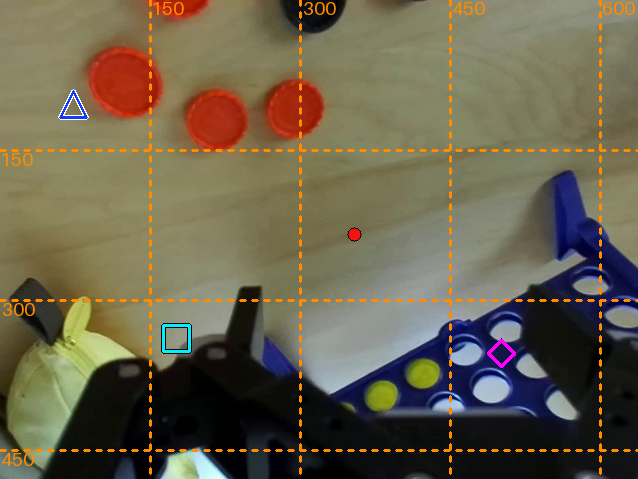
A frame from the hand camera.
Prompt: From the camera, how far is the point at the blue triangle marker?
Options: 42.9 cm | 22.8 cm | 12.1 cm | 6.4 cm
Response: 22.8 cm

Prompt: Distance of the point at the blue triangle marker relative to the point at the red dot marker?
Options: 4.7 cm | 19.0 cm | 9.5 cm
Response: 19.0 cm

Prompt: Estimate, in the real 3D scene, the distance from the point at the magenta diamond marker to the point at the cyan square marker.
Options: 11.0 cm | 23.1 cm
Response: 23.1 cm

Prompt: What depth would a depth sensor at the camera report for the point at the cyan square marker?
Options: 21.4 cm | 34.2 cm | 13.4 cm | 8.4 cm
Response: 34.2 cm

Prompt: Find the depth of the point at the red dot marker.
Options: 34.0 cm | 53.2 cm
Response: 34.0 cm

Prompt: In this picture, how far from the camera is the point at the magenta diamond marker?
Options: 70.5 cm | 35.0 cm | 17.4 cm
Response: 35.0 cm

